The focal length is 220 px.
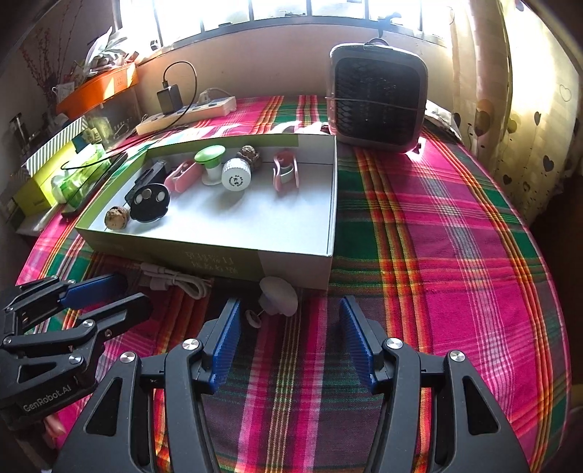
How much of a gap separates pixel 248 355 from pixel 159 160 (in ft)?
0.86

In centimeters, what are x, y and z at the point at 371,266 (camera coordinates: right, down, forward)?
(5.5, 1.5, 14.4)

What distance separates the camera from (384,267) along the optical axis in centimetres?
14.2

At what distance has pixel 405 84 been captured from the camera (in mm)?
166

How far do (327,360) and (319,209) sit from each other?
0.377 feet

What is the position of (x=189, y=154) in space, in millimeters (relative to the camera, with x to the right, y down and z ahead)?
(-120, -107, 233)

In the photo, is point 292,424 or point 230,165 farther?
point 230,165

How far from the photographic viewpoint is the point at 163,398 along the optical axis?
93mm

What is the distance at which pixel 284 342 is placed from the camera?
117mm

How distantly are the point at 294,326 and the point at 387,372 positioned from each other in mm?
66

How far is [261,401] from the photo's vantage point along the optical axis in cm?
9.6

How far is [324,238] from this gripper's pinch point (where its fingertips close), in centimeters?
5.5

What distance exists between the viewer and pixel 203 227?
17.7 cm

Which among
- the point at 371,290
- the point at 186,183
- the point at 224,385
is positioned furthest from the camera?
the point at 186,183

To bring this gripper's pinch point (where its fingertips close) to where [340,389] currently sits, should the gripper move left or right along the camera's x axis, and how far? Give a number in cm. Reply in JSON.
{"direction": "right", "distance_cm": 2.5}

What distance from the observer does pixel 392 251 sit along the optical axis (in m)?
0.15

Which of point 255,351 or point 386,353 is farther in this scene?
point 255,351

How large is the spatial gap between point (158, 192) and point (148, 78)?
0.58 metres

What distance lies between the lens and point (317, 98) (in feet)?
1.39

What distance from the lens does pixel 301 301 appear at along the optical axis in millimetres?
132

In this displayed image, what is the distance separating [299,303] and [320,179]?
0.12 metres

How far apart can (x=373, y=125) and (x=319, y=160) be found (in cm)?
7.9

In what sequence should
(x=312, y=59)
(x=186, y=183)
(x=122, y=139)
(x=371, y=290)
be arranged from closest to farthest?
(x=371, y=290) → (x=186, y=183) → (x=312, y=59) → (x=122, y=139)

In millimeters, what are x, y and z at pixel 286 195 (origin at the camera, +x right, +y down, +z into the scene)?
(-3, -43, 193)

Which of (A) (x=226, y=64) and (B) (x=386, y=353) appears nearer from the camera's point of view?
(B) (x=386, y=353)

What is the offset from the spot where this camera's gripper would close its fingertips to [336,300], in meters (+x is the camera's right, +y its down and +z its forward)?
(0.027, -0.002, 0.001)

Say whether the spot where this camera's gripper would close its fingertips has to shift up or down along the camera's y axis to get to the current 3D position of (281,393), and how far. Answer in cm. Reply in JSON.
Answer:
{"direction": "down", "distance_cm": 4.2}
